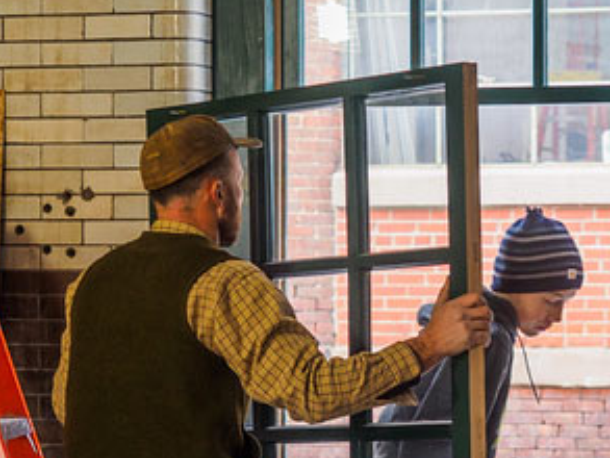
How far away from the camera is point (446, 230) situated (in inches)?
143

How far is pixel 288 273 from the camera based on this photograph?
386 cm

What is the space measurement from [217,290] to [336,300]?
794 mm

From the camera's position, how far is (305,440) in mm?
3778

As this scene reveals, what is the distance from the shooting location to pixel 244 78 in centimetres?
474

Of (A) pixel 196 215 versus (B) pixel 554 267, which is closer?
(A) pixel 196 215

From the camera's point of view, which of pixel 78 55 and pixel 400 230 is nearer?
pixel 400 230

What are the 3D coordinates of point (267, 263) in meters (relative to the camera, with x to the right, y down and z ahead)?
(-0.10, 0.09, 3.88)

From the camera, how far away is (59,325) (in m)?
4.58

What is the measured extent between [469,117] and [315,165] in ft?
2.17

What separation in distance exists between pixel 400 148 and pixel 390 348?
57.3 inches

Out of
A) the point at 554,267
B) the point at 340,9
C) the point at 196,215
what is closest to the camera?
the point at 196,215

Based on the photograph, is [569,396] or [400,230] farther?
[569,396]

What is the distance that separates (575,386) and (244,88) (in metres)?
1.71

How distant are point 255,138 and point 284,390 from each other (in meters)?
0.95

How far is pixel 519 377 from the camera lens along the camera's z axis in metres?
5.43

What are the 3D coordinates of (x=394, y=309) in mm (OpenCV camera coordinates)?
(239, 215, 3923)

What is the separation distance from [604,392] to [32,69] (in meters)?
2.34

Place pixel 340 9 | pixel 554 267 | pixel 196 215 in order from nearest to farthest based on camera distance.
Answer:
pixel 196 215 < pixel 554 267 < pixel 340 9

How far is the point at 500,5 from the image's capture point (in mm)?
4785

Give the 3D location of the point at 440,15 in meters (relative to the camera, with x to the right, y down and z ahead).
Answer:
(0.44, -0.69, 4.83)

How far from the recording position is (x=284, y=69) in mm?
4824

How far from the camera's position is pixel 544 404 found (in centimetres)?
542
